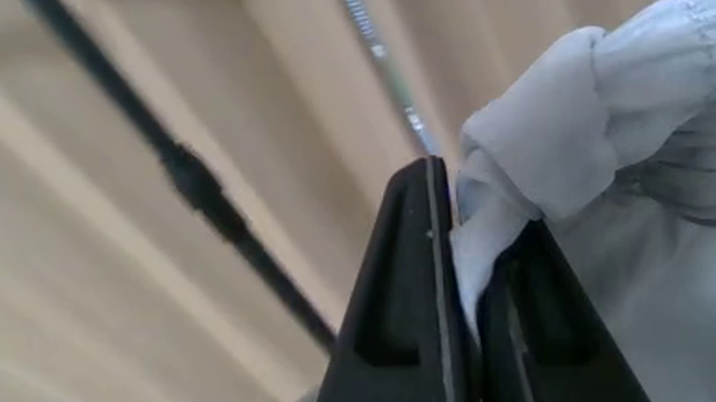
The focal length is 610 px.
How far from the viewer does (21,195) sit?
77.4 cm

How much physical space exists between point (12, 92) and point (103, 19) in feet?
0.466

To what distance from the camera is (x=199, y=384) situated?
3.548ft

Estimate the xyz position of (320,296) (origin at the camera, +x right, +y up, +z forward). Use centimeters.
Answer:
(-5.1, -13.8, 89.0)

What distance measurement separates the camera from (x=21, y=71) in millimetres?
644

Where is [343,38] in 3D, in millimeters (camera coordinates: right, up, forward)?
(-13, 165, 623)

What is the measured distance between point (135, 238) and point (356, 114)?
13.58 inches

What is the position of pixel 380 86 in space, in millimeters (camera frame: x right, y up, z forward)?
(26, 123, 662)

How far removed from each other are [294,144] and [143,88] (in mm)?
172

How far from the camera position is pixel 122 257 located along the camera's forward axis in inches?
33.47

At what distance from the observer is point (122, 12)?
61.0cm

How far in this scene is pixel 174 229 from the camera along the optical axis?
796 mm

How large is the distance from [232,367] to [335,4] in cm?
67.0

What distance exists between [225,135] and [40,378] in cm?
62.3

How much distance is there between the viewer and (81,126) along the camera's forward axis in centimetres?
68.9

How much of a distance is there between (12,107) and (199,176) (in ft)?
1.035

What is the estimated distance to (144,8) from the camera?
2.004ft

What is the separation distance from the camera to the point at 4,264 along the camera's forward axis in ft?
2.818

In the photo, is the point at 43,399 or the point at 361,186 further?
the point at 43,399

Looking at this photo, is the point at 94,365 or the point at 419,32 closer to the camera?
the point at 419,32

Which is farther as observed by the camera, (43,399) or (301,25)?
(43,399)
